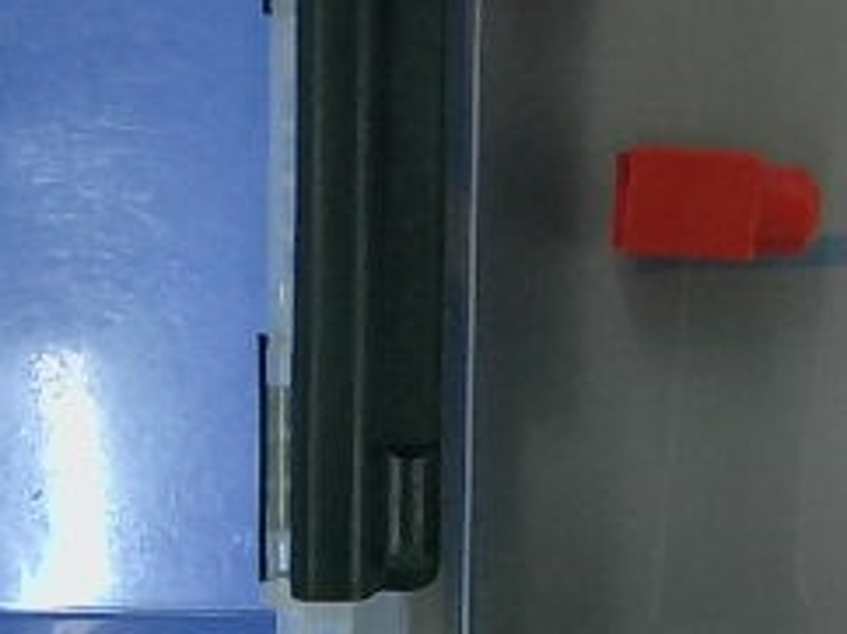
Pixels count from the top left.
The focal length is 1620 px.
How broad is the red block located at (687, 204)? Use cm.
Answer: The red block located at (687, 204) is approximately 3.1 centimeters in width.
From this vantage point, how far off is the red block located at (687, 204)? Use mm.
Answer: Relative to the camera, the red block located at (687, 204) sits at a depth of 466 millimeters.
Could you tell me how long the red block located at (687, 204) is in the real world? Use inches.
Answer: Based on the photo, the length of the red block located at (687, 204) is estimated at 2.4 inches.
